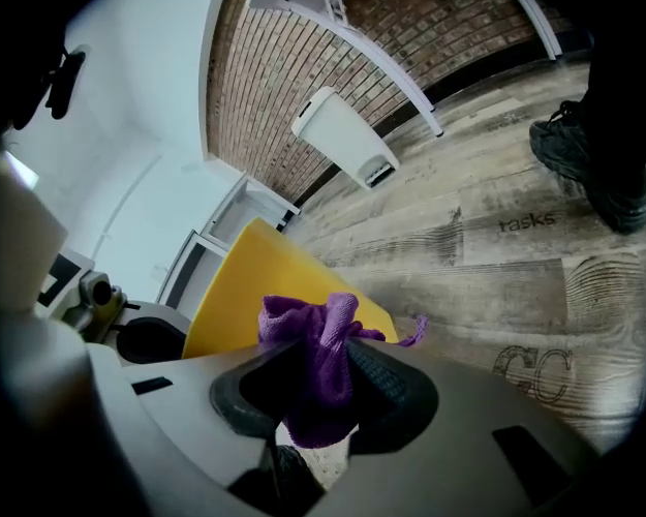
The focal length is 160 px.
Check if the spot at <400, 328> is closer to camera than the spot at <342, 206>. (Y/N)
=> Y.
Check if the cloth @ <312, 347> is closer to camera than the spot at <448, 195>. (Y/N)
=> Y.
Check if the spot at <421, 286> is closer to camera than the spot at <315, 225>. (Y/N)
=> Y.
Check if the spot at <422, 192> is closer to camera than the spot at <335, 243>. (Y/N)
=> Y.
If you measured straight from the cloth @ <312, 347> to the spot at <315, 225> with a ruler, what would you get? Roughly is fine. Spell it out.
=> Ninety-four centimetres.
